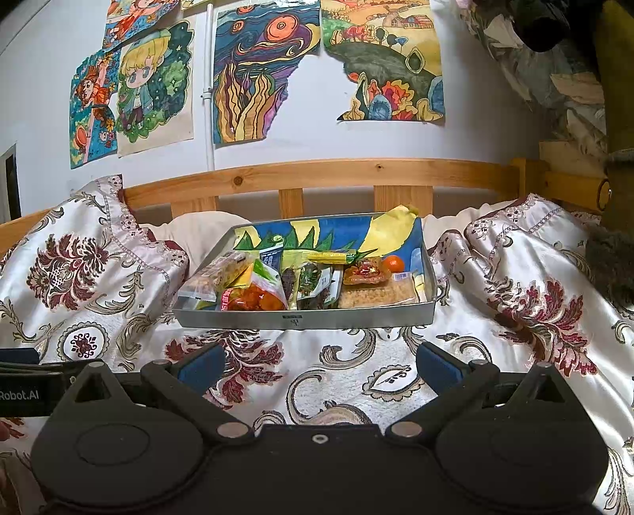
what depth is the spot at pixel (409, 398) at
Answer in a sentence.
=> It's about 225 millimeters away.
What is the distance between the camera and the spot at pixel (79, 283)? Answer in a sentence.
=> I'd estimate 380 millimeters.
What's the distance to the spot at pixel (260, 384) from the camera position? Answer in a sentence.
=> That's 273 millimeters.
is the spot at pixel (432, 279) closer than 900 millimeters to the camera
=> Yes
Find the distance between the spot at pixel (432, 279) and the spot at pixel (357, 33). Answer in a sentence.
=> It's about 556 millimeters.
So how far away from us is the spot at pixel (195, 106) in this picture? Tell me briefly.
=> Roughly 582 millimeters.
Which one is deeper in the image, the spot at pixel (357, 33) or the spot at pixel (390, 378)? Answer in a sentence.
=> The spot at pixel (357, 33) lies farther out.
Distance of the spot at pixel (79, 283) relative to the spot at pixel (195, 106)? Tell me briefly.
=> ~476 millimeters
